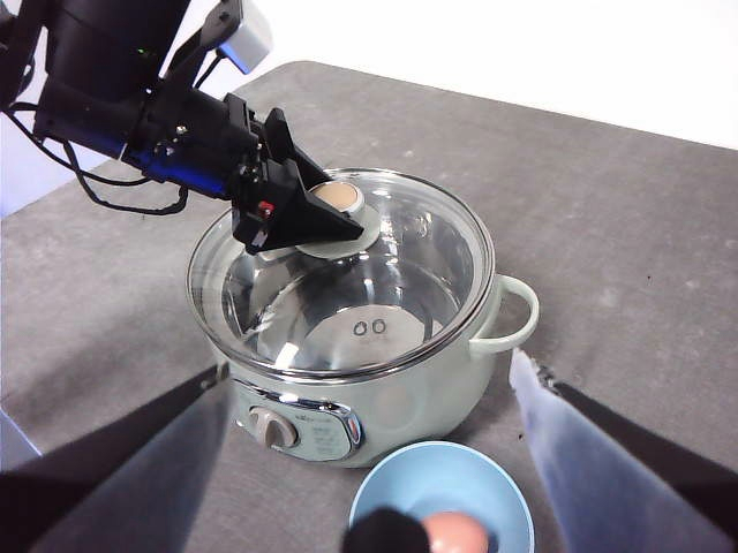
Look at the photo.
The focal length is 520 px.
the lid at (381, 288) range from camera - 20.2 inches
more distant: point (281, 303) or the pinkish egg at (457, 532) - point (281, 303)
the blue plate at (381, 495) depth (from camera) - 15.1 inches
